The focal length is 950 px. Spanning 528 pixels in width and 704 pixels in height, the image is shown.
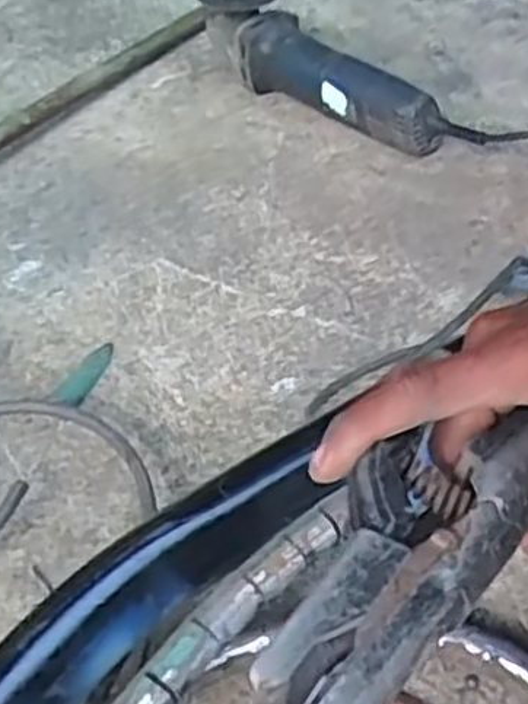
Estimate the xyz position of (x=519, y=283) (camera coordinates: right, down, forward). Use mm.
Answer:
(149, -40, 545)

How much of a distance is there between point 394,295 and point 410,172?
171 mm

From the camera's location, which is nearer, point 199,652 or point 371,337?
point 199,652

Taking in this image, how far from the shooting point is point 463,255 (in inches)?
29.13

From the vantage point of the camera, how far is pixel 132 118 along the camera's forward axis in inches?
36.85

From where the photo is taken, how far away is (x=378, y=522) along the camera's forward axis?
0.307 meters

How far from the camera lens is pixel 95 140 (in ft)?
2.977

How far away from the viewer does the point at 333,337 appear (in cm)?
68.2

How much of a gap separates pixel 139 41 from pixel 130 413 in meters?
0.551

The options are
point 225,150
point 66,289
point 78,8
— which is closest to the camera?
point 66,289

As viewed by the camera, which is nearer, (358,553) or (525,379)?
(358,553)

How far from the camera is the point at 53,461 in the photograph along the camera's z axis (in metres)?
0.618

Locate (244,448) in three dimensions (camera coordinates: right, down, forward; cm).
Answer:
(-1.2, 6.2, 61.5)

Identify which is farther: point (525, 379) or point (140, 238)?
point (140, 238)

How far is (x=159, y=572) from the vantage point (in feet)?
1.426

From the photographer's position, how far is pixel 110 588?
42.4 cm

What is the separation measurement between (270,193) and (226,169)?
57 millimetres

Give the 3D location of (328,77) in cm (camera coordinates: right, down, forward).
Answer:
(6.1, -25.5, 88.0)

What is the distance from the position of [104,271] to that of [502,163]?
1.192 ft

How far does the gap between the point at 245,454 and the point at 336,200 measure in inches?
11.20

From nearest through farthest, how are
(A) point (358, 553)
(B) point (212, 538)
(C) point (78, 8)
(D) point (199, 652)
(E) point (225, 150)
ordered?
1. (A) point (358, 553)
2. (D) point (199, 652)
3. (B) point (212, 538)
4. (E) point (225, 150)
5. (C) point (78, 8)

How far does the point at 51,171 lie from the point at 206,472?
39.4cm

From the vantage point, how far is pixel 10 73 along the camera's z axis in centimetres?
103.4
